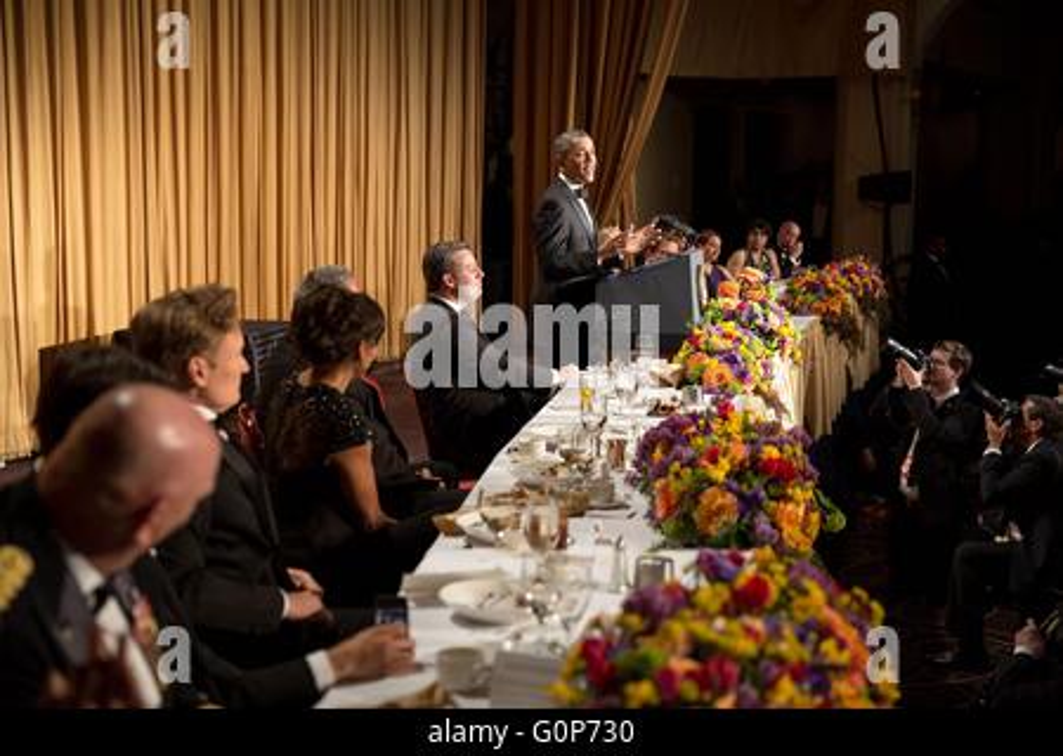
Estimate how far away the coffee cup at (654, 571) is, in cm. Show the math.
Endpoints: (634, 571), (675, 571)
True span: about 7.5 cm
Span in the image = 675 - 634 = 41 px
Focal length: about 1490 px
Distance = focal length * true span / span in the image = 1490 * 7.5 / 41 = 272.6 cm
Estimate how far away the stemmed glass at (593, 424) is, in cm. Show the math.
Endpoints: (593, 391), (595, 457)
True span: about 18.9 cm
Span in the image = sqrt((595 - 593)^2 + (457 - 391)^2) = 66 px
Distance = focal length * true span / span in the image = 1490 * 18.9 / 66 = 426.7 cm
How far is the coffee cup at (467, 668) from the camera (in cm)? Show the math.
Endpoints: (436, 668), (491, 668)
True span: about 8.7 cm
Span in the image = 491 - 436 = 55 px
Distance = focal length * true span / span in the image = 1490 * 8.7 / 55 = 235.7 cm
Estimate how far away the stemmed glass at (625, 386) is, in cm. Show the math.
Endpoints: (623, 364), (624, 408)
True span: about 14.9 cm
Span in the image = sqrt((624 - 623)^2 + (408 - 364)^2) = 44 px
Distance = focal length * true span / span in the image = 1490 * 14.9 / 44 = 504.6 cm
